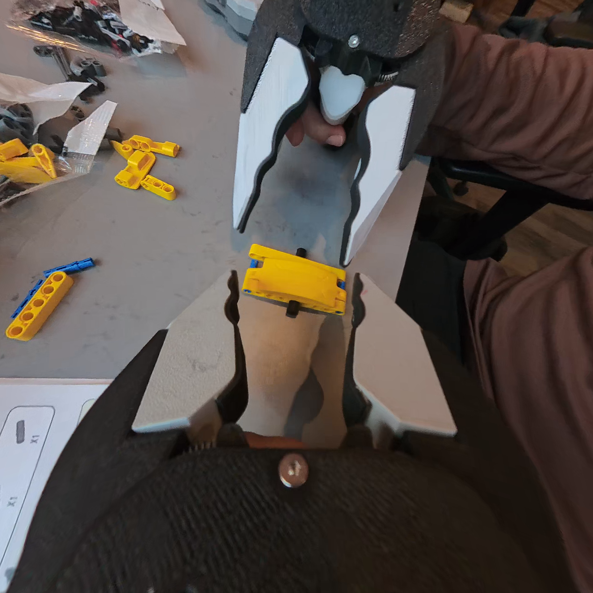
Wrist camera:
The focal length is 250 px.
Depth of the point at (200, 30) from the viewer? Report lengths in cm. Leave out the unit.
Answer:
27.0
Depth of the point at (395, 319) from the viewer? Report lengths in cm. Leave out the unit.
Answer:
9.5
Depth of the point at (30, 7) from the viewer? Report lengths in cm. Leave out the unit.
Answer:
21.3
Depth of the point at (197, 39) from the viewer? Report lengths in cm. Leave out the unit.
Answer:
26.3
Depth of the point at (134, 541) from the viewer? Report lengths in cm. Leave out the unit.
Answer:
4.1
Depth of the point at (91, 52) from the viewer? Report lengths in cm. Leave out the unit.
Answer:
20.5
